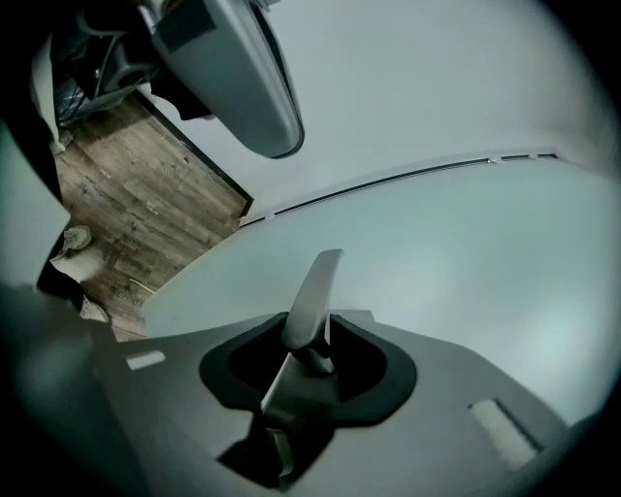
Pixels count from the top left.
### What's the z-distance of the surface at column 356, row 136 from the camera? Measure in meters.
About 0.545 meters.

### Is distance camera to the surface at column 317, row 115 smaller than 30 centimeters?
no

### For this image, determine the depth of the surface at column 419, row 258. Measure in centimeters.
Roughly 38.9 centimeters.

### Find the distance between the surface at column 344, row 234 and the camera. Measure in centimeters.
Depth: 57.5 centimeters.

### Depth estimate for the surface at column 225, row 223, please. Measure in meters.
That's 0.954 meters.

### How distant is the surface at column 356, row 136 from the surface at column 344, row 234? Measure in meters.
The distance is about 0.444 meters.

